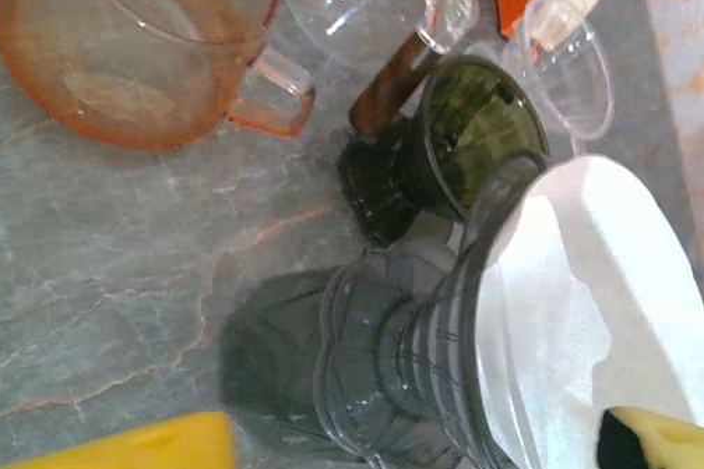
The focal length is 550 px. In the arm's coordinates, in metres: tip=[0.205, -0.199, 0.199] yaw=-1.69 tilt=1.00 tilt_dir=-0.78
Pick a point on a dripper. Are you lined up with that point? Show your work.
Dripper: at (386, 366)
Where the gripper would land if it went straight down: (110, 411)
Error right in the image ≈ 0.068 m
Error up in the image ≈ 0.016 m
Image right, in the arm's axes = (cos(yaw), sin(yaw)) = (cos(-1.69), sin(-1.69)) = (-0.119, -0.993)
Image up, in the arm's axes = (-sin(yaw), cos(yaw)) = (0.993, -0.119)
Move = error right · image right + error up · image up = 0.068 · (-0.119, -0.993) + 0.016 · (0.993, -0.119) = (0.008, -0.069) m
Target = tip + move = (0.205, -0.199) + (0.008, -0.069) = (0.213, -0.268) m
Distance to move = √(0.008² + (-0.069)²) = 0.069 m
Lined up (within 0.02 m)? 0.069 ≥ 0.02, so no
